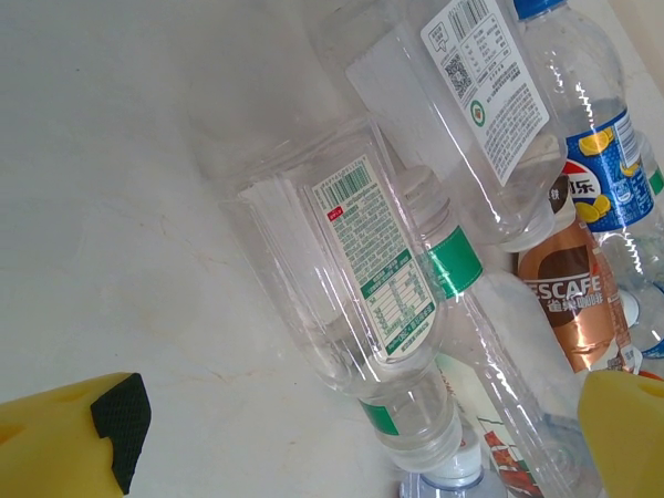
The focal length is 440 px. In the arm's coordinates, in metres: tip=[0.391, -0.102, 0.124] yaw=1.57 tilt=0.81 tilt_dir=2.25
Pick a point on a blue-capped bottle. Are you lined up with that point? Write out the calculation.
Blue-capped bottle: at (598, 133)
Spot straight below the gripper: (198, 325)
Offset right in the image ≈ 0.233 m
Offset up in the image ≈ 0.100 m
Image right, in the arm's axes = (cos(yaw), sin(yaw)) = (cos(1.57), sin(1.57)) = (0.001, 1.000)
Image up, in the arm's axes = (-sin(yaw), cos(yaw)) = (-1.000, 0.001)
Move = offset right * image right + offset up * image up = 0.233 * (0.001, 1.000) + 0.100 * (-1.000, 0.001) = (-0.100, 0.233) m
Target = tip + move = (0.391, -0.102) + (-0.100, 0.233) = (0.291, 0.131) m
Distance to move = sqrt((-0.100)^2 + 0.233^2) = 0.254 m
Lined up (within 0.02 m)? 0.254 >= 0.02, so no
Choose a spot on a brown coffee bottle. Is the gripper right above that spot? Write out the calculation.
Brown coffee bottle: at (570, 299)
Spot straight below the gripper: (198, 325)
Offset right in the image ≈ 0.209 m
Offset up in the image ≈ -0.005 m (as if seen from straight overhead; perspective puts the point's pixel above the landing spot)
Image right, in the arm's axes = (cos(yaw), sin(yaw)) = (cos(1.57), sin(1.57)) = (0.001, 1.000)
Image up, in the arm's axes = (-sin(yaw), cos(yaw)) = (-1.000, 0.001)
Move = offset right * image right + offset up * image up = 0.209 * (0.001, 1.000) + (-0.005) * (-1.000, 0.001) = (0.005, 0.209) m
Target = tip + move = (0.391, -0.102) + (0.005, 0.209) = (0.396, 0.107) m
Distance to move = sqrt(0.005^2 + 0.209^2) = 0.209 m
Lined up (within 0.02 m)? 0.209 >= 0.02, so no
